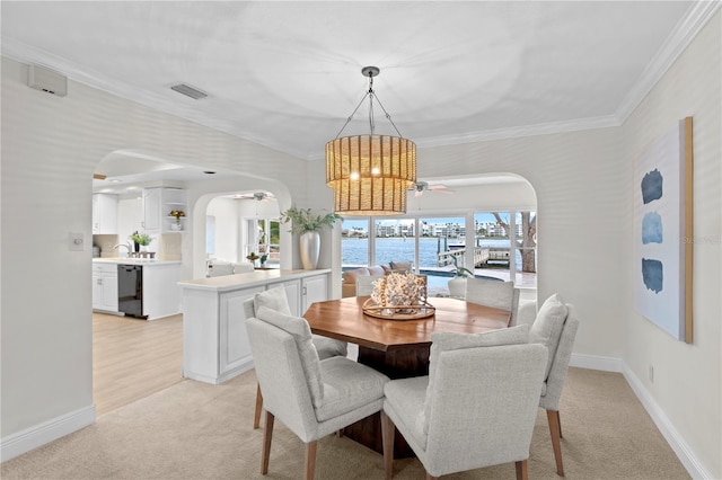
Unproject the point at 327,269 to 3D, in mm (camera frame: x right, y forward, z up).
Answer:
(-422, 5043, -380)

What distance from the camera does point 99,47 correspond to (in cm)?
235

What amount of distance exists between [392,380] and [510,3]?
2047 mm

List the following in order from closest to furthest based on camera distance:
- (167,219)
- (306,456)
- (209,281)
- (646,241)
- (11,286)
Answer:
(306,456), (11,286), (646,241), (209,281), (167,219)

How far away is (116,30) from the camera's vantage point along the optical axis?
2.17 m

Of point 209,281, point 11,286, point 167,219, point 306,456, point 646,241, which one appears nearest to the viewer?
point 306,456

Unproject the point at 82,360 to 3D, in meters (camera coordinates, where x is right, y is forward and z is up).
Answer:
(-1.89, 2.70, -0.82)

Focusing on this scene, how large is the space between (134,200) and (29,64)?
5464 mm

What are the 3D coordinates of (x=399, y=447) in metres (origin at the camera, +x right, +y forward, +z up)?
(0.22, 2.26, -1.18)

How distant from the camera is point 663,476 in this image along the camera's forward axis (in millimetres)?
2117

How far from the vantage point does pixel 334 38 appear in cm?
225

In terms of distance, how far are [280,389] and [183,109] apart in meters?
2.58

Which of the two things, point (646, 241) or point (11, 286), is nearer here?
point (11, 286)

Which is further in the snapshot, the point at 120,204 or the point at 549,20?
the point at 120,204

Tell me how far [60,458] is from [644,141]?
441cm

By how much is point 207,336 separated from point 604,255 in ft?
12.2

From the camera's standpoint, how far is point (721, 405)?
1.83m

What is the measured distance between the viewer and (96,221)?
285 inches

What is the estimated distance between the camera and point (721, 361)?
1.84 meters

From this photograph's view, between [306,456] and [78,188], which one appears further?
[78,188]

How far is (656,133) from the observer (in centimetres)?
275

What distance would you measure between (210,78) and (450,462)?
2.76 metres

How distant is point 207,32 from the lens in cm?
218
